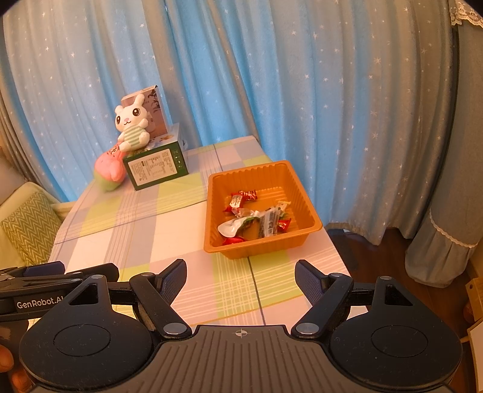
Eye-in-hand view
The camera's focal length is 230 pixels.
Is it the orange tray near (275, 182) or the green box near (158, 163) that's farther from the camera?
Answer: The green box.
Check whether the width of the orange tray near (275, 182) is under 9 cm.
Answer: No.
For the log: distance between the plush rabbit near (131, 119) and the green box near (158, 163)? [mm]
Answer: 182 mm.
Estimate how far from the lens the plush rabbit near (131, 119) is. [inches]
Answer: 26 in.
